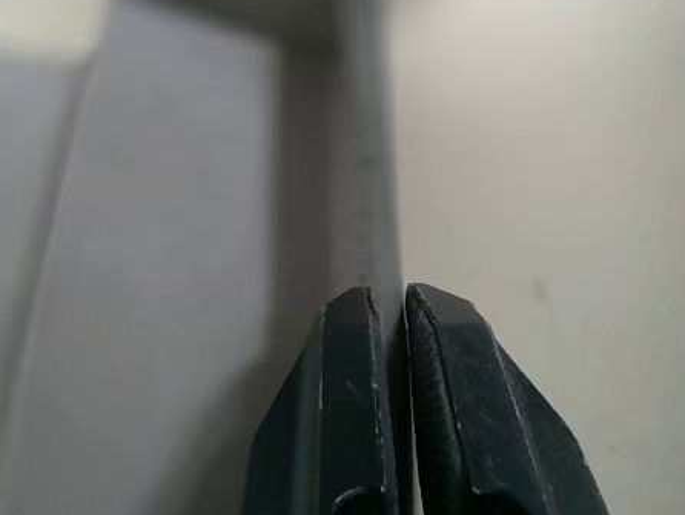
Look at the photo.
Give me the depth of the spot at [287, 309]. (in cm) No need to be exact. 11
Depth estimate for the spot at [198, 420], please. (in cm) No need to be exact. 9
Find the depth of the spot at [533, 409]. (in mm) 69
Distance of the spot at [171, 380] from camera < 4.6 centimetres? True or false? false
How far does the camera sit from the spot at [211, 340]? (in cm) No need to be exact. 10
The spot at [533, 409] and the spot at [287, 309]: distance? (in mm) 49
